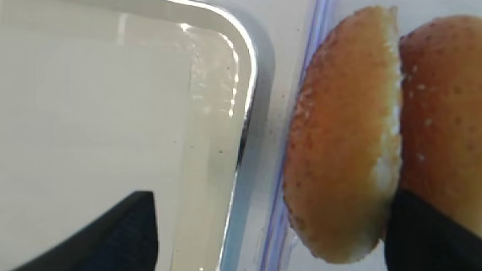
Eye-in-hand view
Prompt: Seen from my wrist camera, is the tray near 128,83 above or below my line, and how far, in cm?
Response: up 1.4

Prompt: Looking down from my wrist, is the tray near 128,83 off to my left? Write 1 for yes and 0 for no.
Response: 1

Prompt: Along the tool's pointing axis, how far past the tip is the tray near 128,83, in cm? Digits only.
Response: 10.2

